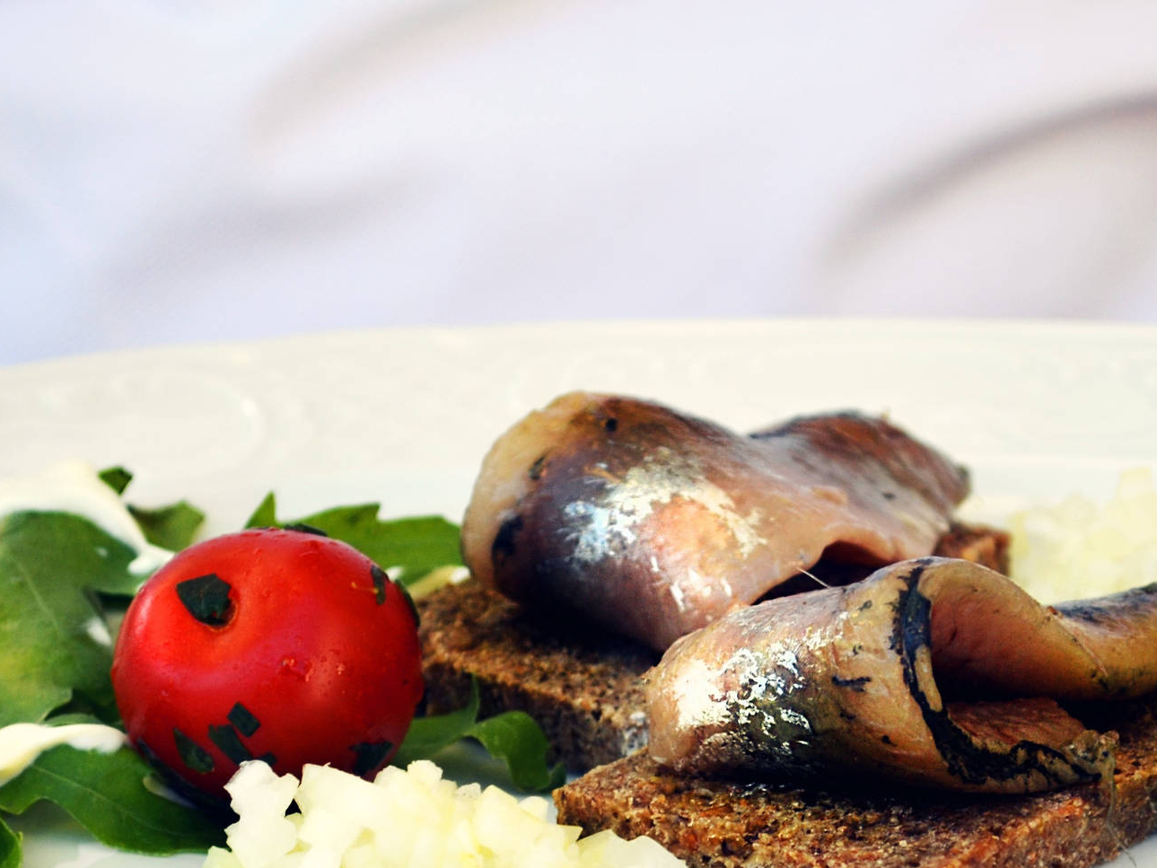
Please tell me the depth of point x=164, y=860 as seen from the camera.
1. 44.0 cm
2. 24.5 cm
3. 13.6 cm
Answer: 2.
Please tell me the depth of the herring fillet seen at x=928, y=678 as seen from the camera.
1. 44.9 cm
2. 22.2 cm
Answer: 2.
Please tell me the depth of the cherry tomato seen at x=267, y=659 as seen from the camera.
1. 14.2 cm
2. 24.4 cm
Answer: 2.
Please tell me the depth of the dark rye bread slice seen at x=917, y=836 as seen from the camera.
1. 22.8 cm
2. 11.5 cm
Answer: 1.
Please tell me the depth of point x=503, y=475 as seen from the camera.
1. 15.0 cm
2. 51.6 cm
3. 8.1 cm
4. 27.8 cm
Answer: 4.
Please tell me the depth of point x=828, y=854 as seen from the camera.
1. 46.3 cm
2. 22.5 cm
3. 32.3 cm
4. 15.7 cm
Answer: 2.
